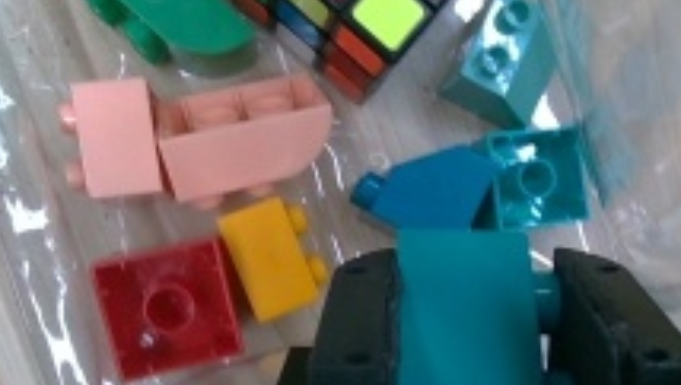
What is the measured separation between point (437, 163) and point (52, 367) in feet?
0.436

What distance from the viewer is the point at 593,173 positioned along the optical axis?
0.244 meters

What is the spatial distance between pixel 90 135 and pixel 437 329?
0.132 meters

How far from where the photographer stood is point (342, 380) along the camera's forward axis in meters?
0.071

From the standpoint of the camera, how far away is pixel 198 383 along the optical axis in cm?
22.3

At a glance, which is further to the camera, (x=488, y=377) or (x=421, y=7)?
(x=421, y=7)

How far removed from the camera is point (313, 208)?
0.231 m

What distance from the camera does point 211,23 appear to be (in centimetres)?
19.9

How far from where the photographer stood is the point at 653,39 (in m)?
0.251

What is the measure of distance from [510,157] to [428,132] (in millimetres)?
32

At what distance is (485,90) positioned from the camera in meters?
0.212

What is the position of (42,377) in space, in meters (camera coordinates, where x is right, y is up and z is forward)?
(-0.090, -0.057, 0.218)

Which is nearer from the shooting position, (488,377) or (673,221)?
(488,377)

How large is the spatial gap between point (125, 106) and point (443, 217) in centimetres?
9.3

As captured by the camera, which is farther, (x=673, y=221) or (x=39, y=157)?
(x=673, y=221)

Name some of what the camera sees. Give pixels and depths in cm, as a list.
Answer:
- red square block (167, 307): 20.3 cm
- teal block (469, 345): 9.3 cm
- yellow block (275, 256): 19.7 cm

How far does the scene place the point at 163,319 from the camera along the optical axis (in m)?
0.203

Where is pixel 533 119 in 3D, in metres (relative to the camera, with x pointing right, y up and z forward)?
(0.064, 0.024, 0.227)
